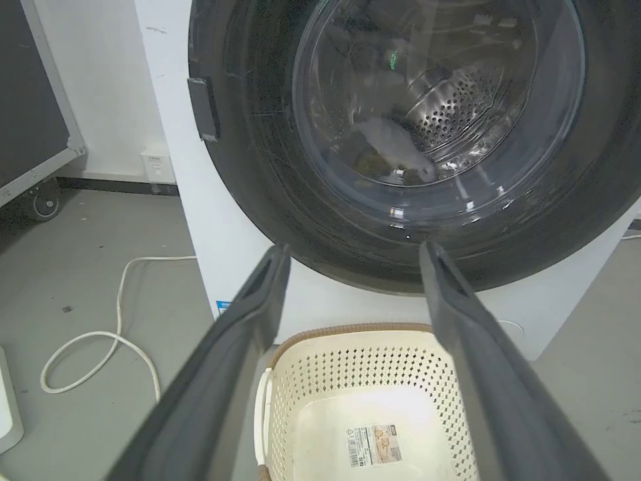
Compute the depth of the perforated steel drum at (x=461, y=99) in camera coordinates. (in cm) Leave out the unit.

36.6

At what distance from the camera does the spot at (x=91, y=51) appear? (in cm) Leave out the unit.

90.6

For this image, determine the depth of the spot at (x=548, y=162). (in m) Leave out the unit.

0.343

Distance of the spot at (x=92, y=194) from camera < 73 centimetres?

nope

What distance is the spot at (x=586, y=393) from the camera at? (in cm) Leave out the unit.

56.1

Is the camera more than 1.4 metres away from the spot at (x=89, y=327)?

nope

